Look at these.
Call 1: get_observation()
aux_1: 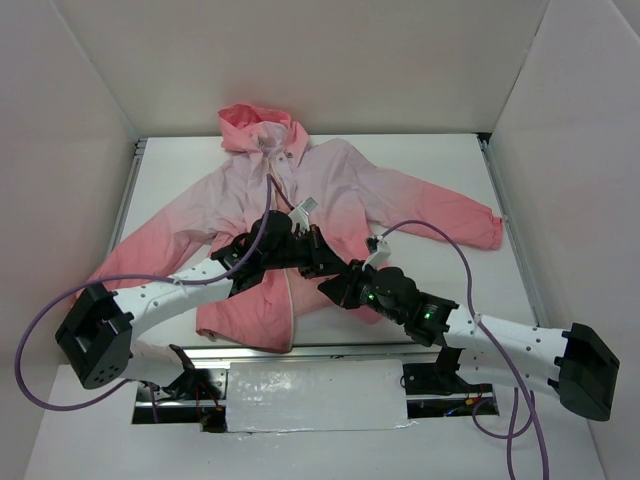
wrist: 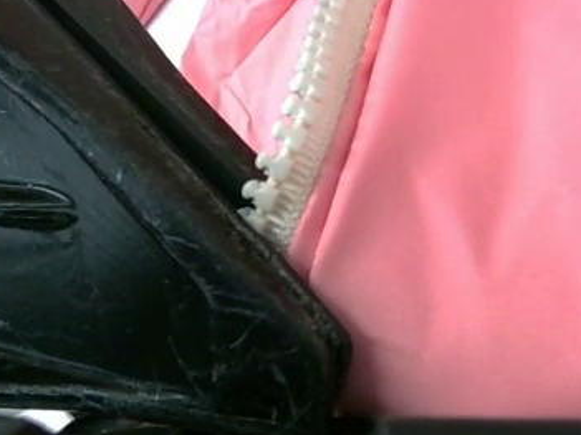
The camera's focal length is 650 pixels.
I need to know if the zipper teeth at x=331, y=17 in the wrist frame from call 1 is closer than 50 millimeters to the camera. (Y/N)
N

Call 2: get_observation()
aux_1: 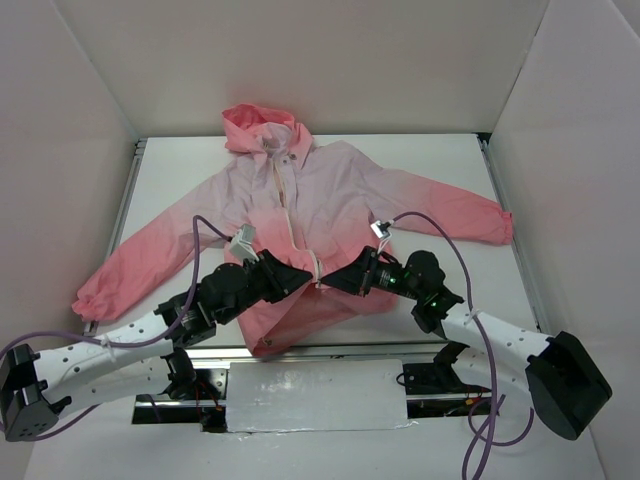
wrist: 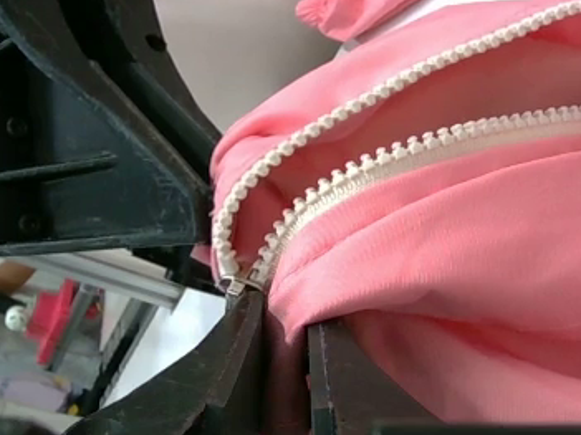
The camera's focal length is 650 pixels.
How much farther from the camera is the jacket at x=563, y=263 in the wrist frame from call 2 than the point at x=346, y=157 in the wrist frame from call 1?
50 millimeters

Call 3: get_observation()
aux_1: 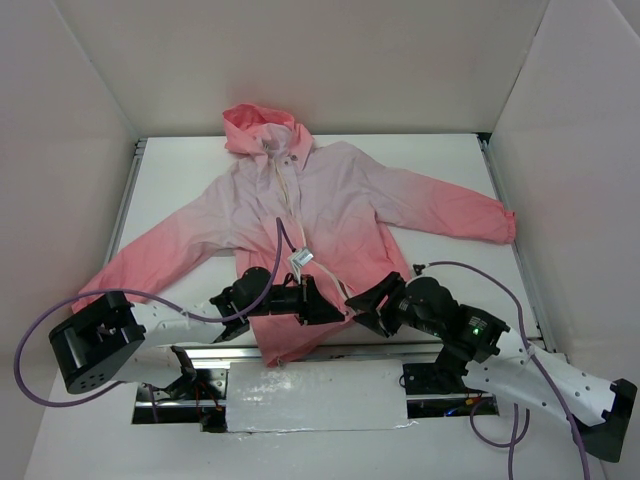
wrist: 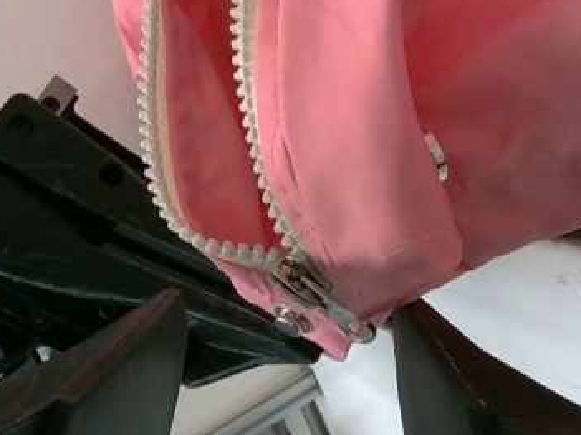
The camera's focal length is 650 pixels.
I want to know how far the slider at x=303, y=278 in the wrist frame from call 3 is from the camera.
138 millimeters

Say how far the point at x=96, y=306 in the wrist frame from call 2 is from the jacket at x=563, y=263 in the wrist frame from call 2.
1269 millimeters

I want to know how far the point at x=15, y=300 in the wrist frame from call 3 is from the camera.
211 millimeters

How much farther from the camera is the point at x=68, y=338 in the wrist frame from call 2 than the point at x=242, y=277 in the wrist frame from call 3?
1171 millimeters

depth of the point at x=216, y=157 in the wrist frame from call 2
167 millimeters

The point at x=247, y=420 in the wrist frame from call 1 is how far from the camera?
70 millimeters

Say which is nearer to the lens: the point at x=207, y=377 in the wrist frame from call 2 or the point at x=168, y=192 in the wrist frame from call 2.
the point at x=207, y=377 in the wrist frame from call 2

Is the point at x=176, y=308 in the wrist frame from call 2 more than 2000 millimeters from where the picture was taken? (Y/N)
N

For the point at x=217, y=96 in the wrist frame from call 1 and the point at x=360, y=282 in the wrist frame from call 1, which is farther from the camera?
the point at x=217, y=96 in the wrist frame from call 1

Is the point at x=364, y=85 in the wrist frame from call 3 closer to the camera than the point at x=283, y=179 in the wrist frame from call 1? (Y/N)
N

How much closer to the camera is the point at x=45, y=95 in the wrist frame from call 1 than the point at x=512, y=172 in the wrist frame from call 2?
68 millimeters

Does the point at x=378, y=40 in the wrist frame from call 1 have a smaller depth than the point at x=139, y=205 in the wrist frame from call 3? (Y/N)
Y

